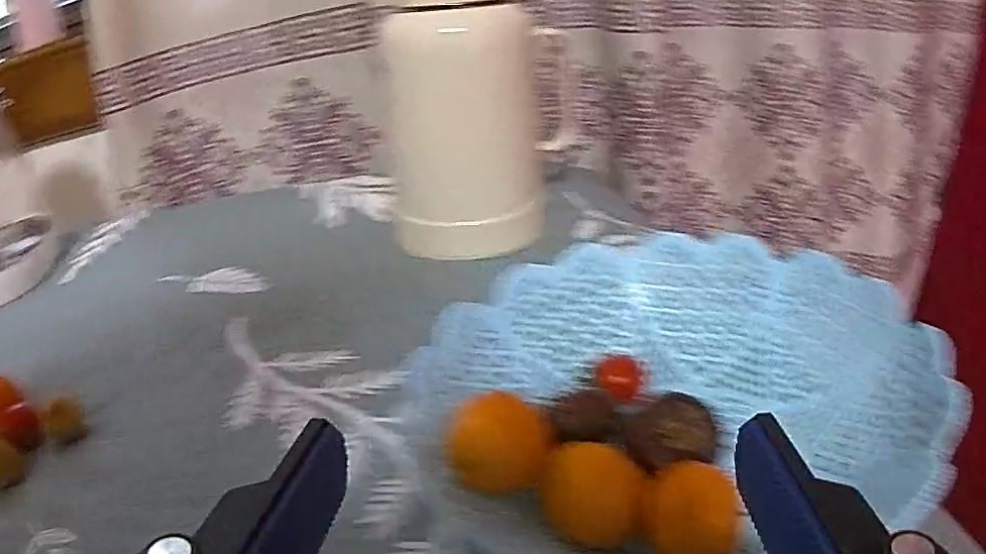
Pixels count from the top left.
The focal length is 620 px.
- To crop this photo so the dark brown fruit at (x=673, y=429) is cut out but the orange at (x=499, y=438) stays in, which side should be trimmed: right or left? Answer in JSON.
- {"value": "right"}
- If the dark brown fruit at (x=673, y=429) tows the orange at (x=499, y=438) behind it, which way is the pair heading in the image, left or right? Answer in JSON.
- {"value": "right"}
